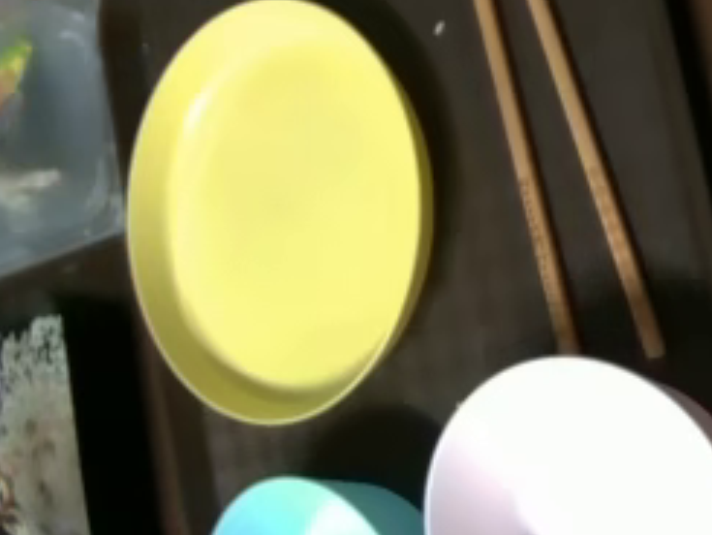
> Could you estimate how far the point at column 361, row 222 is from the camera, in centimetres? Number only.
41.4
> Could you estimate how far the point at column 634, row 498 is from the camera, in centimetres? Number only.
32.0
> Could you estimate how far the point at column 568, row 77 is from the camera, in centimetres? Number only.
34.3
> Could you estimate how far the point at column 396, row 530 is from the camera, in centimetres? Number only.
36.6
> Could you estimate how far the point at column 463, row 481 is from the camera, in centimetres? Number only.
33.8
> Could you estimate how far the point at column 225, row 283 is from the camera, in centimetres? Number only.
47.4
